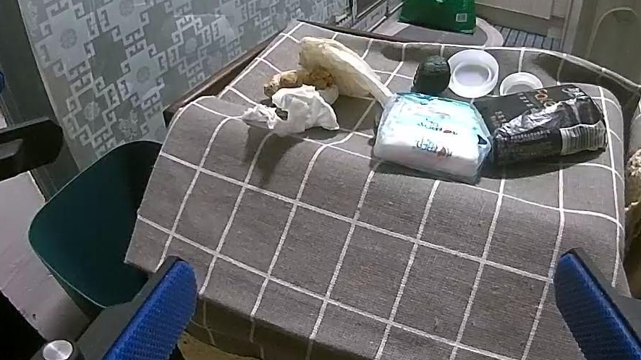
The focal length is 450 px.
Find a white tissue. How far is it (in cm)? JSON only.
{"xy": [303, 107], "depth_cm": 24.4}
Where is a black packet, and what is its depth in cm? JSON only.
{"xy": [553, 120], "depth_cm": 23.8}
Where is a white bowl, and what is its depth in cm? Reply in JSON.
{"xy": [472, 68], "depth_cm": 32.8}
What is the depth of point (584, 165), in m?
0.23
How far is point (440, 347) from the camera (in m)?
0.18
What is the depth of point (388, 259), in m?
0.20
